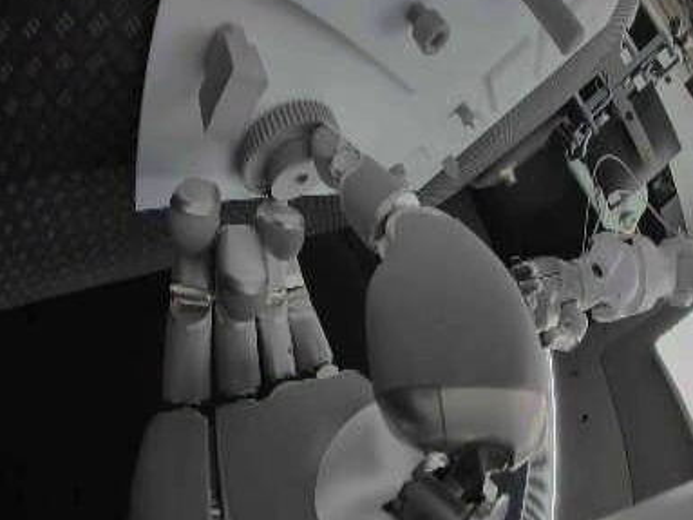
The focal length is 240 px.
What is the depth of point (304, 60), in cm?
9.2
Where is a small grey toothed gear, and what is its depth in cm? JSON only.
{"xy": [286, 124], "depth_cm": 10.4}
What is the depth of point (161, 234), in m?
0.142
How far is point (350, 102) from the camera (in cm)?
13.1
